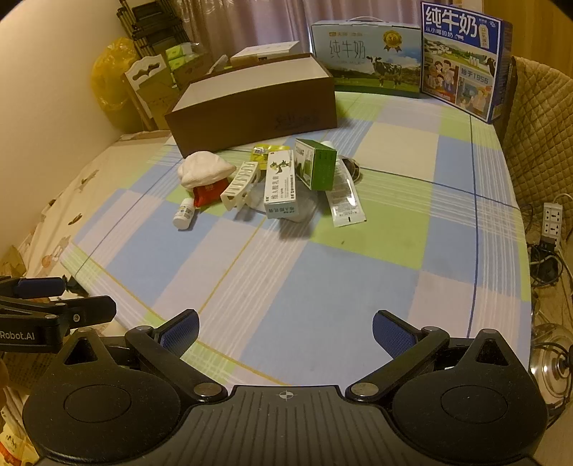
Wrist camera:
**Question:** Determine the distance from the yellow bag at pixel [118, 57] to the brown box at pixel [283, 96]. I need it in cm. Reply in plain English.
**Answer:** About 149.1cm.

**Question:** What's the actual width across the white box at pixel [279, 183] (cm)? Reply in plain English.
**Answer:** Looks like 3.8cm.

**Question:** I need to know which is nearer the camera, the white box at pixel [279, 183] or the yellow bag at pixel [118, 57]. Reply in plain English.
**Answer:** The white box is the nearer one.

